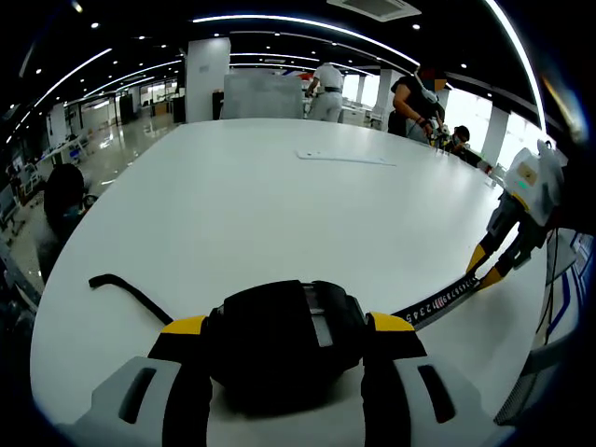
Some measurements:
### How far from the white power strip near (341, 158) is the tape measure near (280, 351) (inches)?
About 19.7 in apart.

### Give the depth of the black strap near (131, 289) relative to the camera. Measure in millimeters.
Looks like 127 mm.

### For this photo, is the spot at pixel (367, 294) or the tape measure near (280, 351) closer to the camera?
The tape measure near (280, 351), I think.

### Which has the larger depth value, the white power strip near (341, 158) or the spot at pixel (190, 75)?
It's the spot at pixel (190, 75).

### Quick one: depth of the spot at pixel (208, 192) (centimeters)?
Looks like 29.4 cm.

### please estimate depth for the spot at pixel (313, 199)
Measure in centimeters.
30.9 cm or so.

